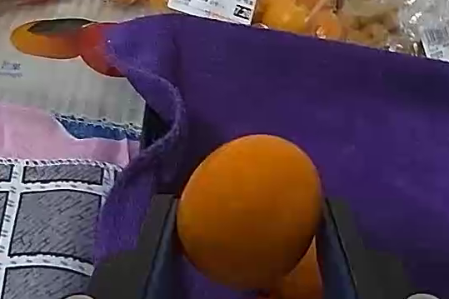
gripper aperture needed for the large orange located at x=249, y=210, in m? 0.030 m
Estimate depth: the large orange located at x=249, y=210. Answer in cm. 10.4 cm
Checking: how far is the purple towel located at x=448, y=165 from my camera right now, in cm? 28.5 cm
